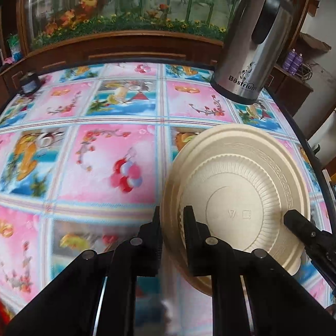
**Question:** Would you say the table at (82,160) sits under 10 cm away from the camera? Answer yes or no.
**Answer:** no

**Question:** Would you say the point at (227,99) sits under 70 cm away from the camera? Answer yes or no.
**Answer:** yes

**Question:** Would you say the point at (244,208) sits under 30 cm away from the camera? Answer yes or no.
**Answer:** yes

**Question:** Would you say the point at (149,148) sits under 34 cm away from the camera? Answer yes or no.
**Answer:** yes

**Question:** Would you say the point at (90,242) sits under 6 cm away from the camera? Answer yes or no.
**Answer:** no

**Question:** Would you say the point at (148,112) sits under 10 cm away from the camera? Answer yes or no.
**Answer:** no

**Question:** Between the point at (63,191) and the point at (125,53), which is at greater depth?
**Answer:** the point at (125,53)

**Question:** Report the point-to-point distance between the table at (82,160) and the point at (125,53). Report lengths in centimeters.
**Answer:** 97.7 cm

